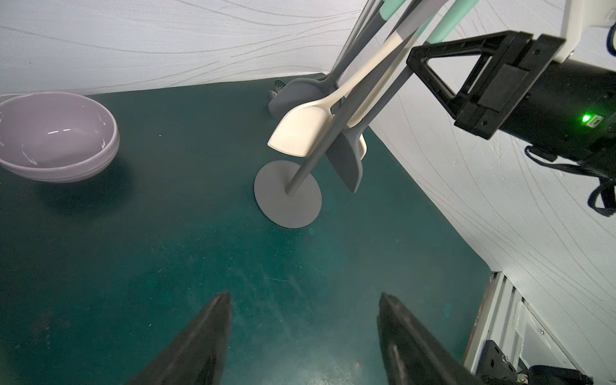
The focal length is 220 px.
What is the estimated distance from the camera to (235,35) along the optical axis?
0.43 metres

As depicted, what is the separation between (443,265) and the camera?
1.621ft

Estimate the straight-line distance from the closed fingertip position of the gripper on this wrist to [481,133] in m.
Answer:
0.18

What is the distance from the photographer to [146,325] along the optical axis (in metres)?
0.25

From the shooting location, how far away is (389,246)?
0.46 metres

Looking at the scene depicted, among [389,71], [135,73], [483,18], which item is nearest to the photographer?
[389,71]

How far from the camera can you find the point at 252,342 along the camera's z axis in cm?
28.3

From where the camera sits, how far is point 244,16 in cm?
41.5

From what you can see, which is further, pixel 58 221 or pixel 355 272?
pixel 355 272

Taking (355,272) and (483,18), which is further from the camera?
(483,18)

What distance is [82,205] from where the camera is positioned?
278 mm

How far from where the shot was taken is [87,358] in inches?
8.66

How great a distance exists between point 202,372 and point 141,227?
29.4cm

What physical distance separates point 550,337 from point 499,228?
10.32 inches

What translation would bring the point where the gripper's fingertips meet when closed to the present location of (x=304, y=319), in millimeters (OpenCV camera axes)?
(0, 135, 227)

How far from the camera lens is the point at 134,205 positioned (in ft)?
0.99

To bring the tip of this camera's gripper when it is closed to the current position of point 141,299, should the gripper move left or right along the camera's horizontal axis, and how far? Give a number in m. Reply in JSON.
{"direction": "left", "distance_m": 0.195}

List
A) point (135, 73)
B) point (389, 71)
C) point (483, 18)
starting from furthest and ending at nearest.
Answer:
point (483, 18) → point (135, 73) → point (389, 71)

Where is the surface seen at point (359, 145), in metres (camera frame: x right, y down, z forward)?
(0.073, -0.051, 0.288)

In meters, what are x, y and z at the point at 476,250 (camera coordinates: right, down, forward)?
(0.474, 0.165, 0.595)

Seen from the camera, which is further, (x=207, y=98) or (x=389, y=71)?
(x=207, y=98)

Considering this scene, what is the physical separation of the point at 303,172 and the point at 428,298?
1.157 ft

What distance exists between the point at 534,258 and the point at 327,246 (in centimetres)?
51.4

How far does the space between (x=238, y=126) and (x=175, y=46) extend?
16.0cm

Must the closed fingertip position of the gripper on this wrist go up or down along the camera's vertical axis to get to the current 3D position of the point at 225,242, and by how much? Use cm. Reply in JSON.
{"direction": "down", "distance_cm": 2.9}

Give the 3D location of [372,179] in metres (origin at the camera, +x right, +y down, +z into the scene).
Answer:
(0.171, -0.018, 0.541)

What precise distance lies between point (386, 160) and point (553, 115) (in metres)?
0.46
